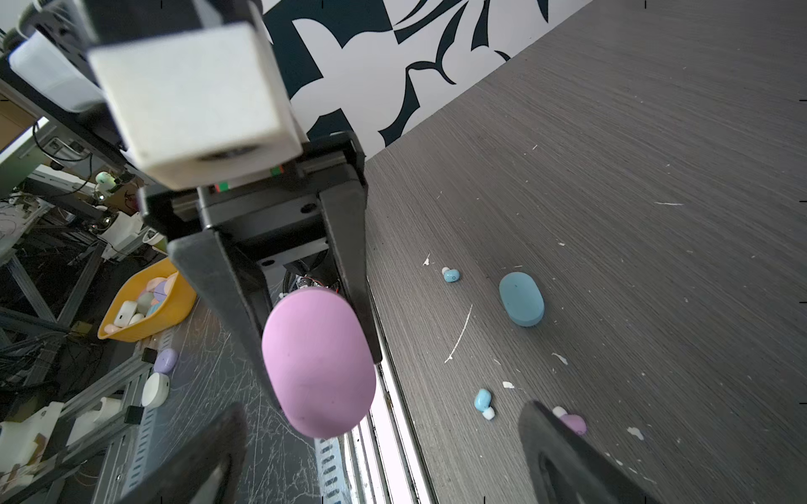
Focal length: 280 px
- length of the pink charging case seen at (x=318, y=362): 0.058 m
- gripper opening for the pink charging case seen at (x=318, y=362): 0.040 m
